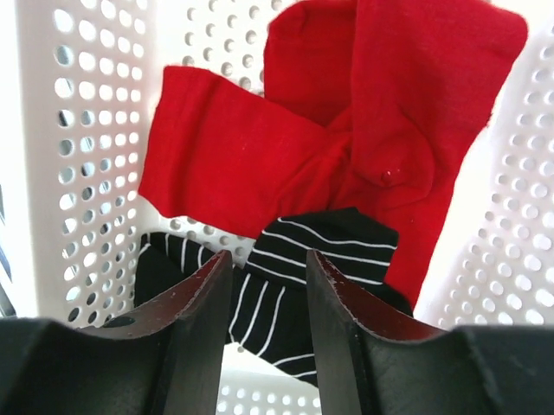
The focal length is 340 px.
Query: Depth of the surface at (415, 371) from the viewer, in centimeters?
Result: Somewhere near 4.4 cm.
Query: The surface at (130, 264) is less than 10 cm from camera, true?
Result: No
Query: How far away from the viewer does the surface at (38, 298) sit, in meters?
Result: Approximately 0.138 m.
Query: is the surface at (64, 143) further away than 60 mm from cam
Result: Yes
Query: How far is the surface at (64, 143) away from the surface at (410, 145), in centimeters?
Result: approx 16.1 cm
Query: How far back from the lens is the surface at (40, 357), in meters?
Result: 0.031 m.
